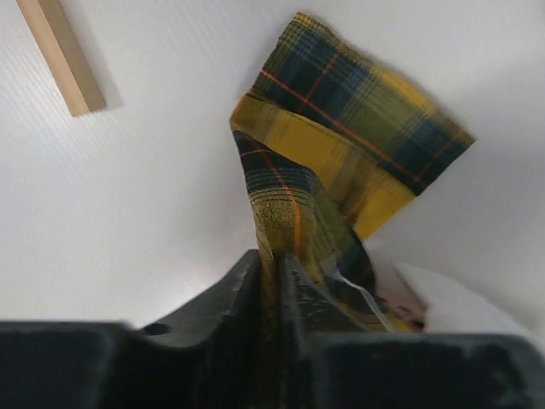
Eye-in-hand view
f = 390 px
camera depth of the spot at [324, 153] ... 26.2 cm
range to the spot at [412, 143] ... 26.6 cm
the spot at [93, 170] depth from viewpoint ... 27.8 cm
